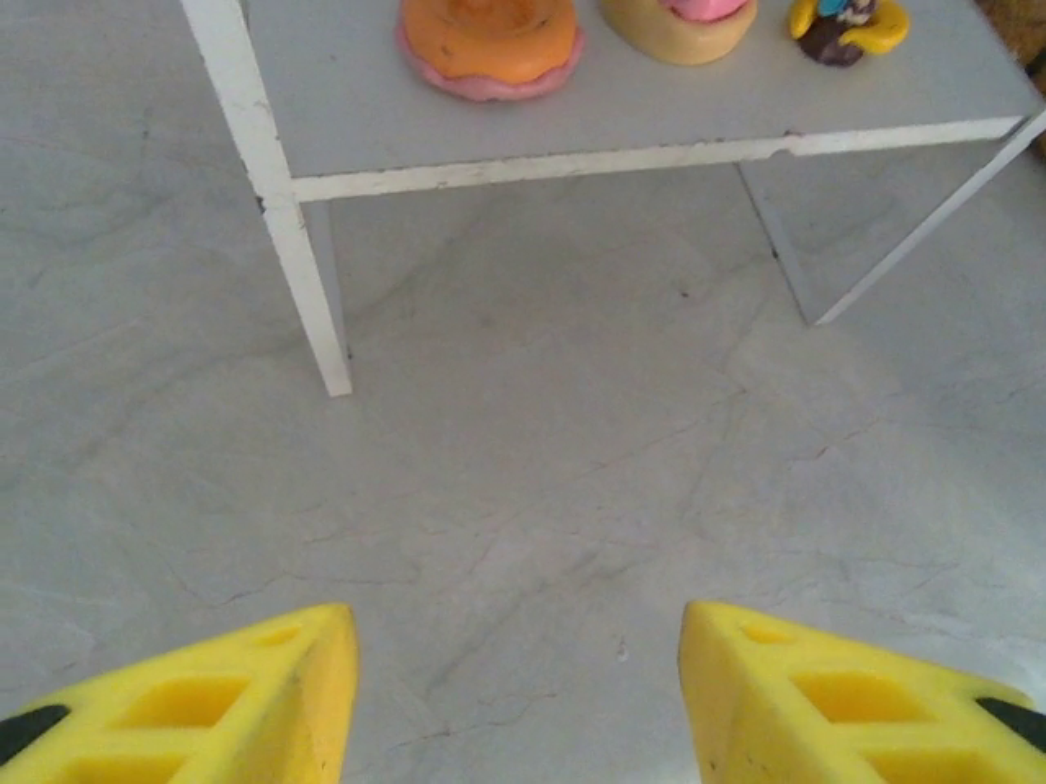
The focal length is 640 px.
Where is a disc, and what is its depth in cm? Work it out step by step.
Location: (487, 36)
Edge pixels: (402, 50), (579, 50)
Apparent size = 579 - 402 = 177 px
Physical size ~ 5.8 cm
Depth = focal length * physical size / apparent size = 640 * 5.8 / 177 = 21.0 cm
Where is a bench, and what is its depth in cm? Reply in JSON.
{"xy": [638, 118], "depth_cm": 21.6}
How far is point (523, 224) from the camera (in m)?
0.394
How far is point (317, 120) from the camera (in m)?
0.199
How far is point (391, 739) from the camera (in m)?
0.278
